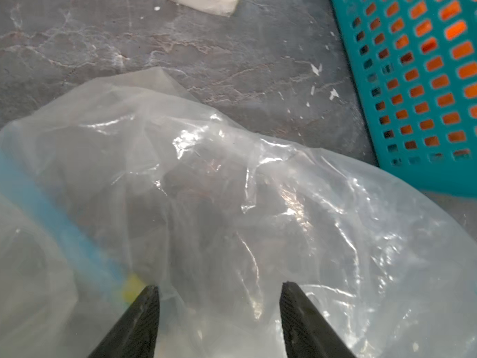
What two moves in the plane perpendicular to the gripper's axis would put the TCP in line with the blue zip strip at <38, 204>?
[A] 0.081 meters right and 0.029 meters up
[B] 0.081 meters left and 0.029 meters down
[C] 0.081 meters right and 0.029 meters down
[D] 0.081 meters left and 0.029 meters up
D
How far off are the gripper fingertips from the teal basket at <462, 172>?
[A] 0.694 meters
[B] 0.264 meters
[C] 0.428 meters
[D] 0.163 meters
D
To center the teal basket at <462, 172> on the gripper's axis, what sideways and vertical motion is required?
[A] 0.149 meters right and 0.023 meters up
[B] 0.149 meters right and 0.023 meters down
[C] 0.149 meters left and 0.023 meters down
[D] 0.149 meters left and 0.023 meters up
A
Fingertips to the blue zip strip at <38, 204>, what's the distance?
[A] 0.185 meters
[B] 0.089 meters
B
